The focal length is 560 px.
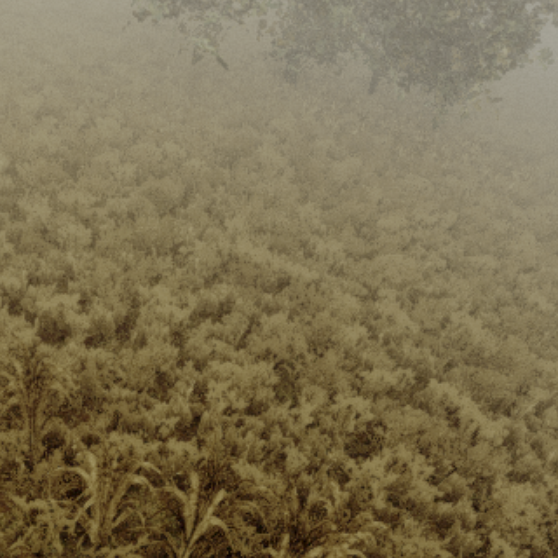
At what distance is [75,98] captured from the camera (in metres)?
14.2

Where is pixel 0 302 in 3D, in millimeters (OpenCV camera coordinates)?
(-3684, 316, 7060)

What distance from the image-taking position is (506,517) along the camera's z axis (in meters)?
6.17

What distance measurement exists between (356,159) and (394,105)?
7497 millimetres

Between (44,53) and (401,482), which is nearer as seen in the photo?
(401,482)

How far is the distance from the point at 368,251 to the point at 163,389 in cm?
567

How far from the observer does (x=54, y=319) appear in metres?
7.12

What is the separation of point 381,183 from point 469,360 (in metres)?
6.41

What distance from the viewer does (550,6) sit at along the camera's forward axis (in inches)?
637

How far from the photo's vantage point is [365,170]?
15.2 metres

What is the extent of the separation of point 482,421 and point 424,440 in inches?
35.1

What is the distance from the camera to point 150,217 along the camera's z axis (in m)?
10.2

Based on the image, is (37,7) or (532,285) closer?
(532,285)

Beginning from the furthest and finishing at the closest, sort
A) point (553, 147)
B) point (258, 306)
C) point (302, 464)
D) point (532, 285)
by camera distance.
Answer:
point (553, 147) > point (532, 285) > point (258, 306) > point (302, 464)

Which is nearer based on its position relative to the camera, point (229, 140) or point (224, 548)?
point (224, 548)

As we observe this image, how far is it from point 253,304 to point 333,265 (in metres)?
2.46

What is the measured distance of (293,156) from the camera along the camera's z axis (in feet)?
49.1

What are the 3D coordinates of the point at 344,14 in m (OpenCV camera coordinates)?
(1.76, -7.54, 18.24)

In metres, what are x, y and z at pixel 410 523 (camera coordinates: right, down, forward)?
(1.38, 2.60, 5.73)

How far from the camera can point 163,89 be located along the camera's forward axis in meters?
16.4

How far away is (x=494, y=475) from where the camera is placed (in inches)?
279

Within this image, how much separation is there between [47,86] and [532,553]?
13.5 metres

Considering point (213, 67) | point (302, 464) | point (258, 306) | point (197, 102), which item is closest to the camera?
point (302, 464)
